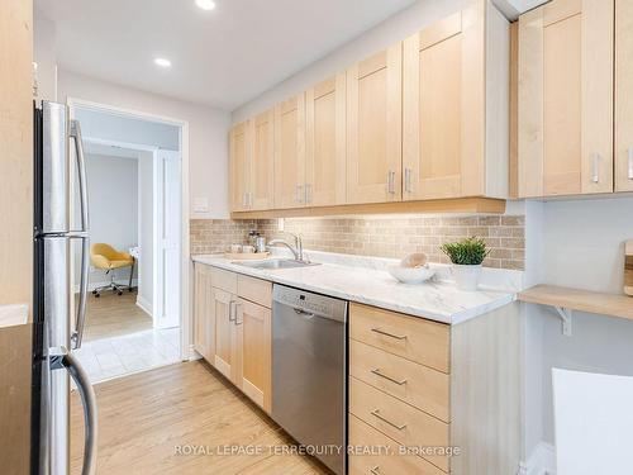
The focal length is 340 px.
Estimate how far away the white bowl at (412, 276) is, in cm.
176.5
